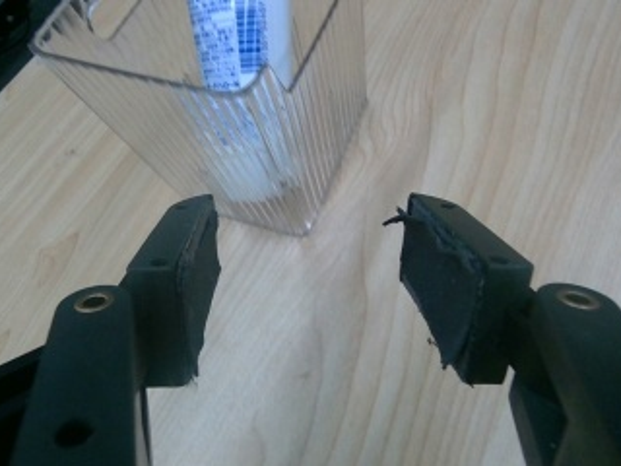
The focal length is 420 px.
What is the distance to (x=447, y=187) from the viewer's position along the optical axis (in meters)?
0.213

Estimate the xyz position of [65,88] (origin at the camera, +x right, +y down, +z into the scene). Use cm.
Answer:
(-19.6, -11.5, 32.1)

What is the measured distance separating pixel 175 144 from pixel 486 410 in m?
0.159

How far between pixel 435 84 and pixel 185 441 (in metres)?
0.226

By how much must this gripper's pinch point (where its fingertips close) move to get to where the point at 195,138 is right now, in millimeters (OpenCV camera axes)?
(-45, -37, 41)

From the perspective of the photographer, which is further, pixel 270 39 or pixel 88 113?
pixel 88 113

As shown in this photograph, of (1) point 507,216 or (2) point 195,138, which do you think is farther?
(1) point 507,216

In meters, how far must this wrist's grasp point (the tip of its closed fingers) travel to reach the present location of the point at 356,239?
0.100

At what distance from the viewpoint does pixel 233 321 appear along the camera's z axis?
204mm

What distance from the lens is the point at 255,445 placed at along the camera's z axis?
17.7 centimetres

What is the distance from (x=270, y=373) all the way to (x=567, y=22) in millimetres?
248

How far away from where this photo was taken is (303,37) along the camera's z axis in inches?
8.76

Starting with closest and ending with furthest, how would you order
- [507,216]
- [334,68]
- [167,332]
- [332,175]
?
[167,332] → [334,68] → [507,216] → [332,175]

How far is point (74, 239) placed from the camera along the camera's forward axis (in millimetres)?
249

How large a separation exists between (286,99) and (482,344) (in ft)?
0.338

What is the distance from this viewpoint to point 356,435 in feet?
0.564

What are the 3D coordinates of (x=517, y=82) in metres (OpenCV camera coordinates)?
(0.110, -0.081, 0.232)

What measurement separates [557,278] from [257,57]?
6.29 inches

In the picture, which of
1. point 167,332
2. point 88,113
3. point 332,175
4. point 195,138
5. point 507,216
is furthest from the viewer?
point 88,113

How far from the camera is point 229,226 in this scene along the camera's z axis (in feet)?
0.751

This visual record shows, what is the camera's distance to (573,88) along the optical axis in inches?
8.81

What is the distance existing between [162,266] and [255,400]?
0.129 metres

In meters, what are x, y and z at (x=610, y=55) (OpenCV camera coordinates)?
(0.155, -0.092, 0.228)

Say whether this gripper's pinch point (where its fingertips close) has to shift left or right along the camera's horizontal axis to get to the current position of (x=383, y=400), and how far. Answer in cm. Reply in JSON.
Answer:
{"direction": "right", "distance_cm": 2.8}

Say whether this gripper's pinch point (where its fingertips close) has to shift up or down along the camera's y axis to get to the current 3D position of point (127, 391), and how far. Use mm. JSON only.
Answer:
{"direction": "down", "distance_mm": 19}

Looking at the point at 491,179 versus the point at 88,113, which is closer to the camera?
the point at 491,179

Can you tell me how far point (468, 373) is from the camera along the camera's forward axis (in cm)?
8.5
